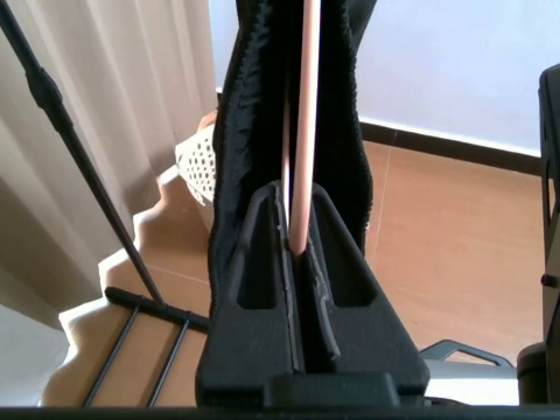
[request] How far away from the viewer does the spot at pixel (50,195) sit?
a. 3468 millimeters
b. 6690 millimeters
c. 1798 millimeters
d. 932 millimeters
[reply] d
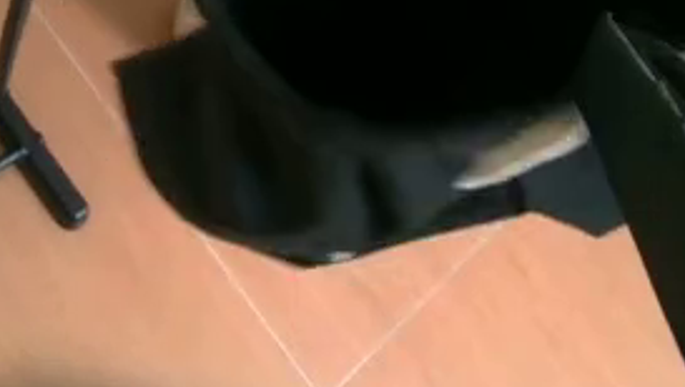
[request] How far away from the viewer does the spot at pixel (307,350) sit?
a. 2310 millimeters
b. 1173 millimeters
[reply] b
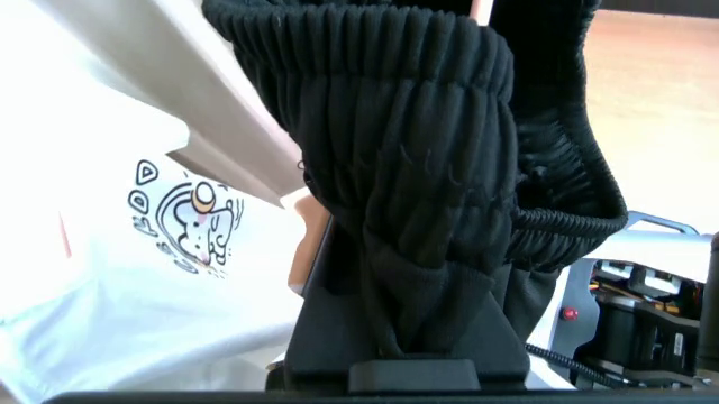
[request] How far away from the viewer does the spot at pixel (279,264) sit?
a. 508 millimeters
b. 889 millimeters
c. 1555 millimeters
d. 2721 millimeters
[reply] b
